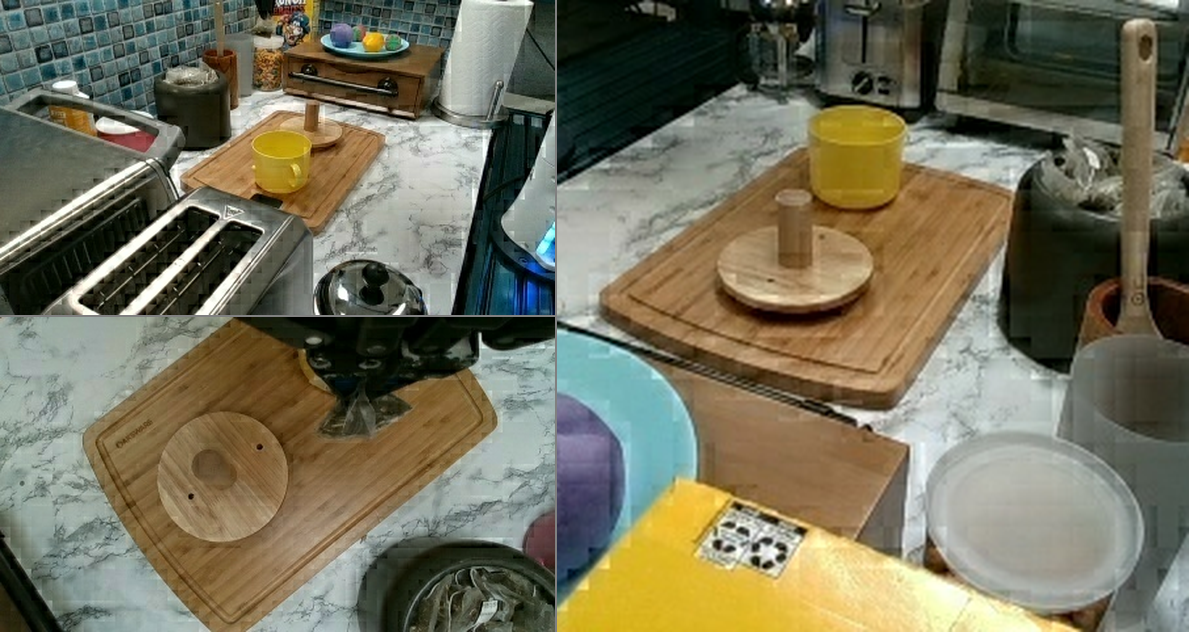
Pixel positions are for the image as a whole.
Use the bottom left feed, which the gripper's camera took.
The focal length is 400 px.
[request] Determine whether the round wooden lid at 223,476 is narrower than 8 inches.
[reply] yes
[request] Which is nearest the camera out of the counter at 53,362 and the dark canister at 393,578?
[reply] the dark canister
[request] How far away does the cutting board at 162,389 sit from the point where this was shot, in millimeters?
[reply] 486 millimeters
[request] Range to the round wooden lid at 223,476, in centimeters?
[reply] 38.2 centimeters
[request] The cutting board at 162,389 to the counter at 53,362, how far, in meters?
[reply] 0.160 meters
